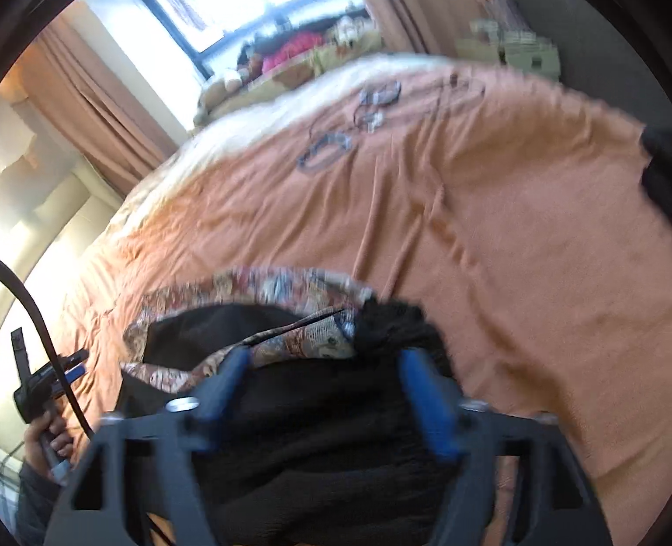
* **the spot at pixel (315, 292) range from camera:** 230 mm
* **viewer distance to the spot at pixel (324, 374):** 179 mm
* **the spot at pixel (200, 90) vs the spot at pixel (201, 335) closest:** The spot at pixel (201, 335)
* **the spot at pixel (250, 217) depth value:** 393 mm
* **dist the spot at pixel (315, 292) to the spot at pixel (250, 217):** 220 mm
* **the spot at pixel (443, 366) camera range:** 148 mm
